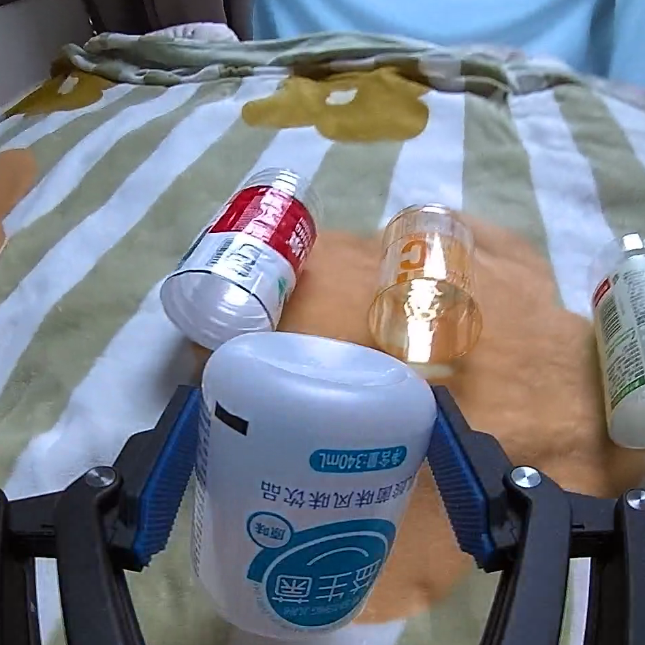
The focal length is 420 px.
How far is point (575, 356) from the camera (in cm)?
20.3
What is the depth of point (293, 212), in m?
0.255
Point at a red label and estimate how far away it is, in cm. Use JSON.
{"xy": [268, 214], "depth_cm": 24.3}
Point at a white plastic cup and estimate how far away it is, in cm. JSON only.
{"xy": [314, 433], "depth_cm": 8.0}
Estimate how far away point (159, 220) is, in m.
0.354
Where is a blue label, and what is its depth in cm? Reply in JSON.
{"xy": [385, 458], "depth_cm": 8.3}
